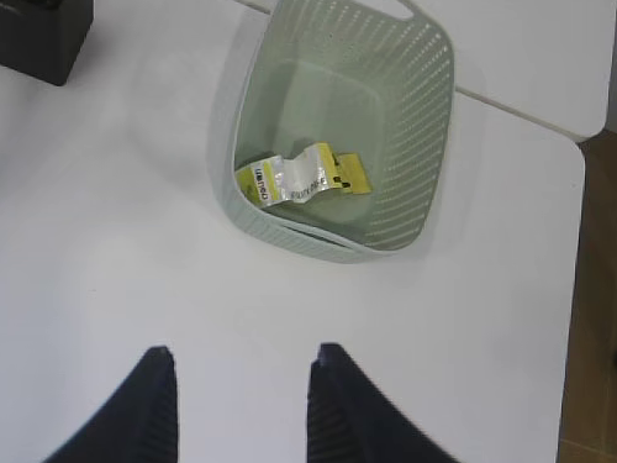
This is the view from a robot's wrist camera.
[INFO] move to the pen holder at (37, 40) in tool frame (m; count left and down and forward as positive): (0.139, -0.021, 0.359)
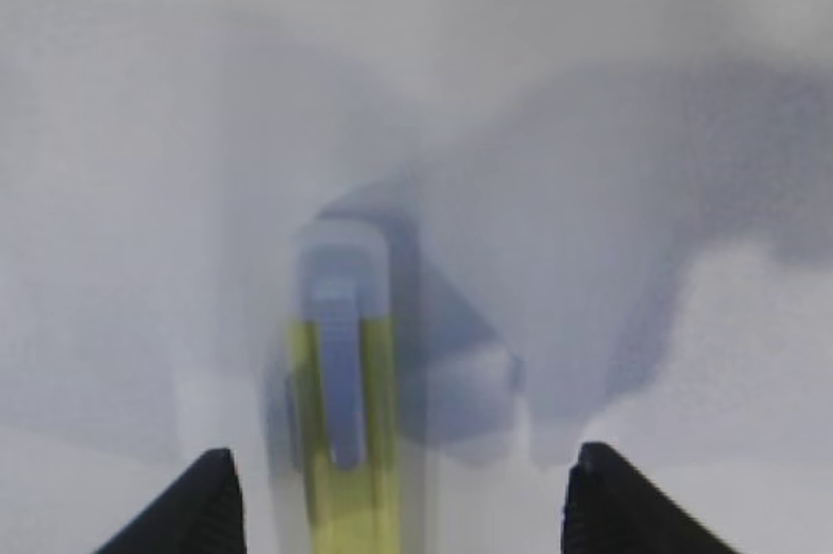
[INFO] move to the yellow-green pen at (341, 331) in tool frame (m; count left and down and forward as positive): (0.008, -0.024, -0.001)
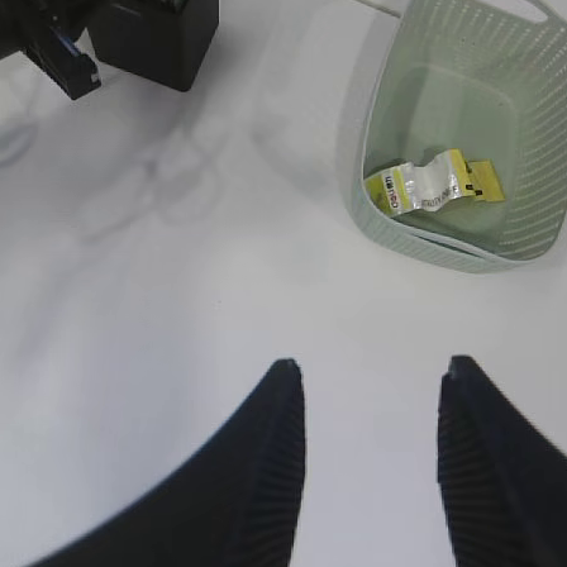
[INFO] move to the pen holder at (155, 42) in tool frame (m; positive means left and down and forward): (0.143, -0.022, 0.360)
